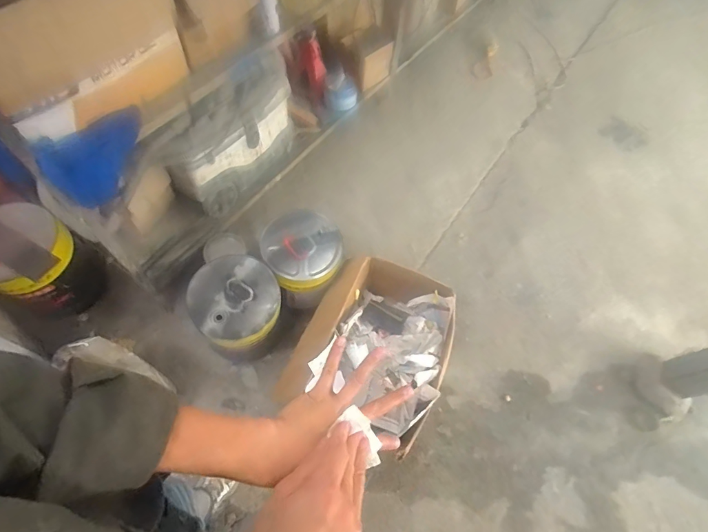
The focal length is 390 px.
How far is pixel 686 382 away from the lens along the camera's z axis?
131.4 cm

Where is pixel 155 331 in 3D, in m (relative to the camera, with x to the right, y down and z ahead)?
(-0.740, 0.246, 1.469)

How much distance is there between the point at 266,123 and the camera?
4.774 ft

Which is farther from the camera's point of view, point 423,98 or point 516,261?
point 423,98

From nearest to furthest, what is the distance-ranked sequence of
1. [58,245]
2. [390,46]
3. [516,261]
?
[58,245] → [516,261] → [390,46]

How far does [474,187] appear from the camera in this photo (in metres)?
1.909

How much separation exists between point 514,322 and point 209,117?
1.285 meters

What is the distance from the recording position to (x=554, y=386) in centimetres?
141.1

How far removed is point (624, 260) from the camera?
174.9cm

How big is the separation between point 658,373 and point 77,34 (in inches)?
75.93

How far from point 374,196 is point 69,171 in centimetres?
116.9

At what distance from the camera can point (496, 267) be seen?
167.2cm

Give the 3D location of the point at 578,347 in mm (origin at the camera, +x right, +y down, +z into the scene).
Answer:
(889, 324, 1559)

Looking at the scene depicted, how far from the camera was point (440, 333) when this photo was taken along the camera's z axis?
119.9 cm

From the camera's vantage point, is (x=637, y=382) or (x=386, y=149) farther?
(x=386, y=149)

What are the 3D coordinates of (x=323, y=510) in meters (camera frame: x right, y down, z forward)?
(-0.024, 0.190, 0.306)

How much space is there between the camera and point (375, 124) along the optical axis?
192.5 centimetres

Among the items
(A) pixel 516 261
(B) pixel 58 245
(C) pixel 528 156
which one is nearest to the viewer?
(B) pixel 58 245

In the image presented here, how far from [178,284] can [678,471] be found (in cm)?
182.6

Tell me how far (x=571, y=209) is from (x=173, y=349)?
1827mm

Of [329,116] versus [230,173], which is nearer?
[230,173]

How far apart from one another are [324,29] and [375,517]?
6.334 feet

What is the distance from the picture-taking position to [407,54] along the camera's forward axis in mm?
2140
